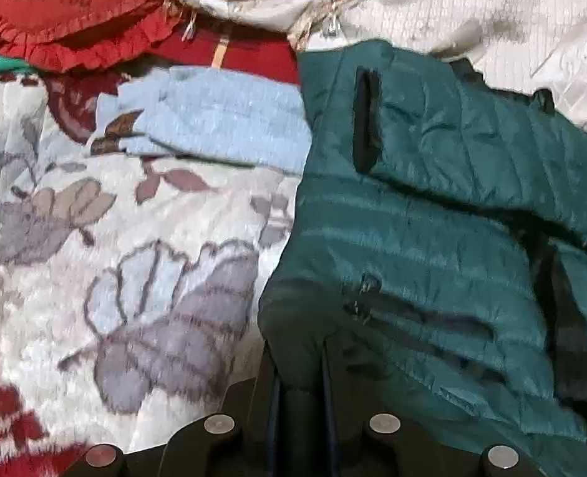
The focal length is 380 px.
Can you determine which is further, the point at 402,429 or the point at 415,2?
the point at 415,2

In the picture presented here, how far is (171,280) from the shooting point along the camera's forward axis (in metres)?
0.25

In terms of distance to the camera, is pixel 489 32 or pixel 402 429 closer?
pixel 402 429

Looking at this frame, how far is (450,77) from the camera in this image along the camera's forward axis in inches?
15.98

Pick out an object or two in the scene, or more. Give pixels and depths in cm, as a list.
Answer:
- light blue cloth [209,118]: 37.1 cm

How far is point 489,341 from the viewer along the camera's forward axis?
0.23 metres

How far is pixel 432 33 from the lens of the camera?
16.10 inches

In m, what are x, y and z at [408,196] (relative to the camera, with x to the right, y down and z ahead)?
(0.100, -0.037, 0.322)

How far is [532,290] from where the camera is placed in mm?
271

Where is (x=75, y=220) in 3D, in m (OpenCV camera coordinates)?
(-0.181, -0.016, 0.283)

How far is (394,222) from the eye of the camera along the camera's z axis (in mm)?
291

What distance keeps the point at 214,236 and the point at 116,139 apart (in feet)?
0.61

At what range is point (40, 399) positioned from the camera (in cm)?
17.8

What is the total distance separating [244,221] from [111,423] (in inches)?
6.71

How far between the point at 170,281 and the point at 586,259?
1.316 feet

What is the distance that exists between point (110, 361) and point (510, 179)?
352mm

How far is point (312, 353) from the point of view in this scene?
105mm

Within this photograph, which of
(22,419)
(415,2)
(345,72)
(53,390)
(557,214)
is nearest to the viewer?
(22,419)
